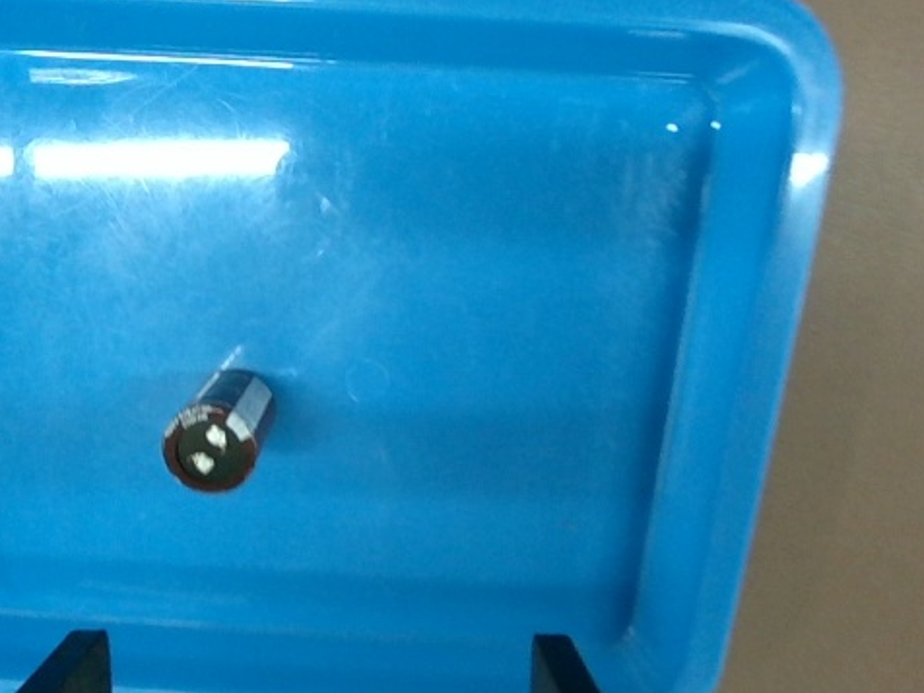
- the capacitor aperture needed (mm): 27
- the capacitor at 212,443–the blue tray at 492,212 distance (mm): 124
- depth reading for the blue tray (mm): 263
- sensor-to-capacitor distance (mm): 238
